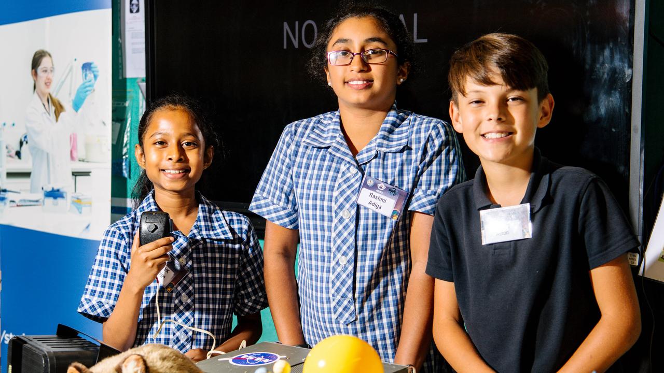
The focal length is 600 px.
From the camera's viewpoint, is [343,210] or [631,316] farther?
[343,210]

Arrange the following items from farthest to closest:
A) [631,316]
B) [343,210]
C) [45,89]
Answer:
1. [45,89]
2. [343,210]
3. [631,316]

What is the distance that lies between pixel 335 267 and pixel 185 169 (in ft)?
1.56

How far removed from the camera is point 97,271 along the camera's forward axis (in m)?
1.50

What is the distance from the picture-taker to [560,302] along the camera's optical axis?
1149 mm

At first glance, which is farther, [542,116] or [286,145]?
[286,145]

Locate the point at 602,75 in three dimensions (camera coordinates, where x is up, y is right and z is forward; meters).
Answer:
(0.31, 0.75, 1.67)

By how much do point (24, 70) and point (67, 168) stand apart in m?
0.63

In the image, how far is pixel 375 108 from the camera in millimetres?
1517

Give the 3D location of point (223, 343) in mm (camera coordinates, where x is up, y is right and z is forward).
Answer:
(-399, -274, 1518)

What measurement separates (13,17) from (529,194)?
10.8 ft

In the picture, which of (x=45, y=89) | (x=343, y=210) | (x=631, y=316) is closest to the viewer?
(x=631, y=316)

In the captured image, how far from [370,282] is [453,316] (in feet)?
0.83

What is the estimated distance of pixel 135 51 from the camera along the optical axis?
295 cm

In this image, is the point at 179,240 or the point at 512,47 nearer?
the point at 512,47

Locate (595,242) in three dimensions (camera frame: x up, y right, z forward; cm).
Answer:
(-11, 50, 113)

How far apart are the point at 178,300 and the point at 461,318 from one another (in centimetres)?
71

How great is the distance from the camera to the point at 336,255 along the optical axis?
57.9 inches

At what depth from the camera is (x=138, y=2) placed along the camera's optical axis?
2.91 metres

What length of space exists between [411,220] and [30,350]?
871 millimetres

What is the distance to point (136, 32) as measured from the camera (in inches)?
115

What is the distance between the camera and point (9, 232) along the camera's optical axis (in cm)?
353

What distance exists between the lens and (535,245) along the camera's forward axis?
1.16 m
